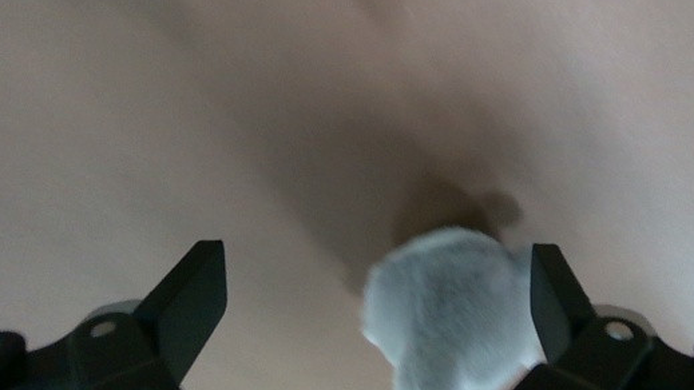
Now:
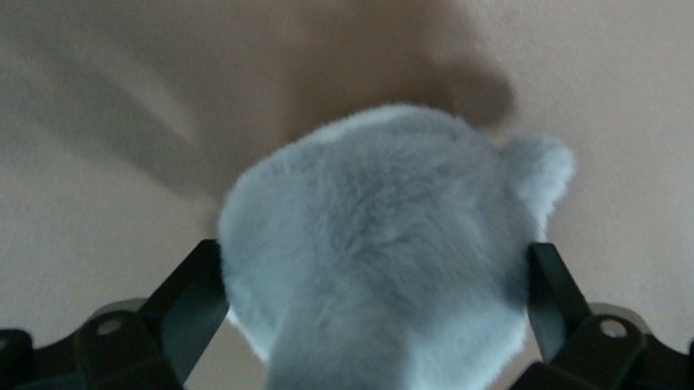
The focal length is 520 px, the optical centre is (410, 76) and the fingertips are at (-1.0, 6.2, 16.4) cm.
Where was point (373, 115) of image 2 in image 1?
[441, 237]
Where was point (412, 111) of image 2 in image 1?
[461, 235]
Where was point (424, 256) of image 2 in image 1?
[465, 319]
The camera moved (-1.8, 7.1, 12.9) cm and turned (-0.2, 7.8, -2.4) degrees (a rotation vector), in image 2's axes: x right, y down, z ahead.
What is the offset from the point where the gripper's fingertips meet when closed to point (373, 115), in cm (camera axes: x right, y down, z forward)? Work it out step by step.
Same point in image 1: (441, 237)
Lens distortion: small
Without the rotation = (441, 237) rotated by (0.2, -7.8, 2.4) degrees = (363, 235)
Disparity in y = 235 − 115 = 120 px
Pixels from centre = 235 − 76 = 159 px
Depth = (focal length × move down − pixels from centre × move ahead) / disparity = (520 × 7.1 − 159 × 12.9) / 120 = (3692 − 2051.1) / 120 = 1640.9 / 120 = 13.7 cm
Right of the camera = (x − centre x) × depth / focal length = (373 − 410) × 13.7 / 520 = -1.0 cm
Down from the camera = (y − centre y) × depth / focal length = (115 − 76) × 13.7 / 520 = 1.0 cm
Offset = (right, down, depth) − fingertips = (-1.0, 1.0, 13.7) − (-1.0, 6.2, 16.4) = (0.0, -5.2, -2.7) cm
Would closing now pinch that exact spot? no
